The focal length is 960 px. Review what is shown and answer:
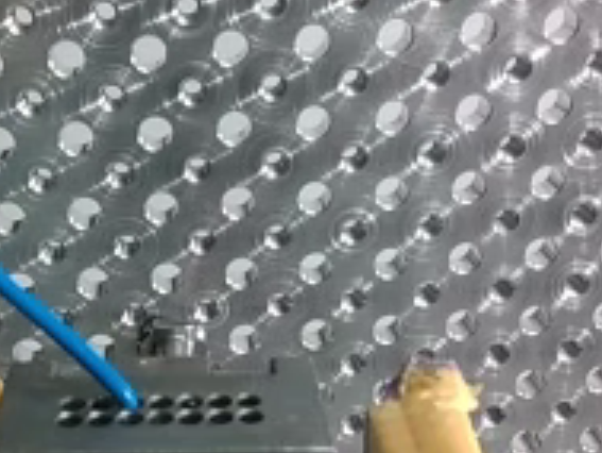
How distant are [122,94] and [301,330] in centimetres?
8.0

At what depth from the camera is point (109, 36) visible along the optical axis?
0.750 feet

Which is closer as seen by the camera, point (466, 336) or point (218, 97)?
point (218, 97)

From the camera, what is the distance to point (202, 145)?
0.241m

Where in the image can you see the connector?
[164,435]

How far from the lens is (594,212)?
0.261 meters

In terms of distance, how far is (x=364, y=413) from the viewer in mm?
275

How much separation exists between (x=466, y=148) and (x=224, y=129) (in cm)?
6.2

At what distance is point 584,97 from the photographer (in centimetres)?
25.0

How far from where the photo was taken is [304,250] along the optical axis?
255mm

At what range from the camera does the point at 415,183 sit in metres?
0.252

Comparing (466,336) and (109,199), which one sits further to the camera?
(466,336)

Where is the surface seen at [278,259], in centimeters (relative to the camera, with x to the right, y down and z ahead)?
(-0.6, 0.9, 25.5)

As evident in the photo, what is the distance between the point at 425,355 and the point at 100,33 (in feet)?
0.410

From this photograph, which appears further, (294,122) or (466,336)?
(466,336)

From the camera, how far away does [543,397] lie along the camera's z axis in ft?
0.920

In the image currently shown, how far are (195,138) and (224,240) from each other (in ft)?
0.094

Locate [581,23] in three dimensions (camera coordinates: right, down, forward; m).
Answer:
(0.067, -0.049, 0.243)
